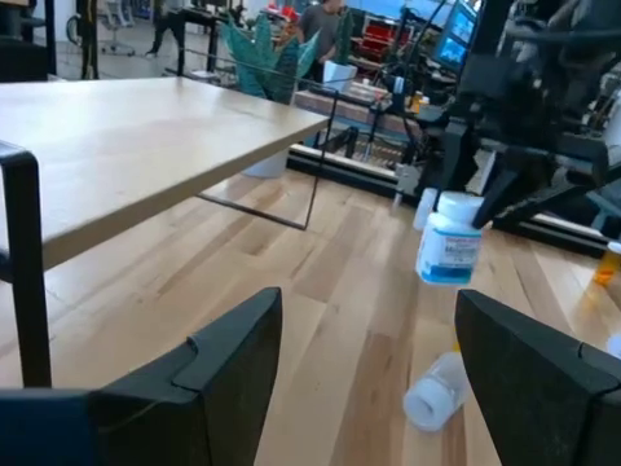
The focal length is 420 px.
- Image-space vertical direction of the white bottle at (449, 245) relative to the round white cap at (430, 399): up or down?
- up
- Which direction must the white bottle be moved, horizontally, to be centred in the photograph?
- left
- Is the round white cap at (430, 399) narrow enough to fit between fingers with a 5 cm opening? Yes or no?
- yes
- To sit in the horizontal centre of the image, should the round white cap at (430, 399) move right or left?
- left
